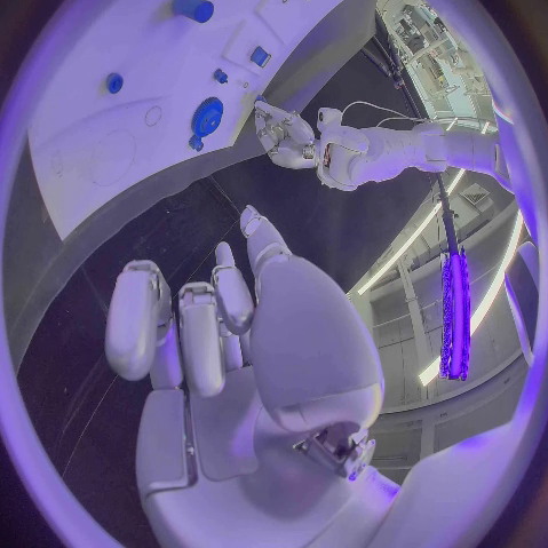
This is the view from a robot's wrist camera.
[INFO] farther item, point (394, 192) vs point (354, 279): Point (354, 279).
[INFO] farther one between point (387, 240) and point (318, 190): Point (387, 240).
[INFO] point (362, 260) distance from lens: 120 cm.
[INFO] depth reading for point (373, 227): 104 cm.
[INFO] depth reading for point (295, 215): 104 cm.
